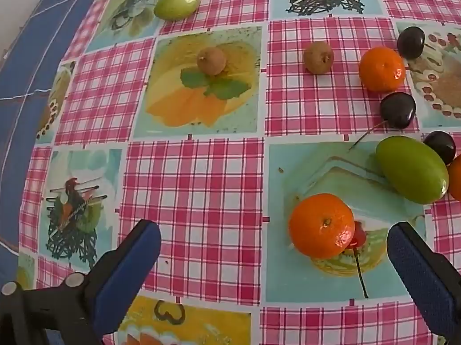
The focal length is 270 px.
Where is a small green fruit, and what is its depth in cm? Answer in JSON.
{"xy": [179, 2], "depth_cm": 24.6}
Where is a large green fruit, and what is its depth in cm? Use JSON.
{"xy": [411, 165], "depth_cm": 15.5}
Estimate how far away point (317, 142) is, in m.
0.199
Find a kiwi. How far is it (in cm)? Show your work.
Pixel: (317, 54)
Endpoints: (303, 58), (333, 58)
Size in the image = 333 - 303 = 30 px
Real size ≈ 2.4 cm
Distance = focal length * real size / size in the image = 270 * 2.4 / 30 = 21.6 cm
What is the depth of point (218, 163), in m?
0.203
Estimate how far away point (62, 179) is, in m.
0.218
